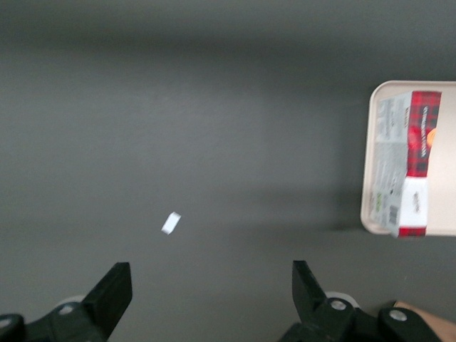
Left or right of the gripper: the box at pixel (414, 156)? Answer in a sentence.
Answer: Compared with the jaws, the box at pixel (414, 156) is off to the right.
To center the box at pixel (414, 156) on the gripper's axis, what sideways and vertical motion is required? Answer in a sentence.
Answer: To center the box at pixel (414, 156) on the tool axis, the gripper moves 27.0cm right and 4.1cm up.
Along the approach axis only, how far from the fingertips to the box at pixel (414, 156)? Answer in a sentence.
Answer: In the gripper's forward direction, the gap from the tips to the box at pixel (414, 156) measures 22.7cm.
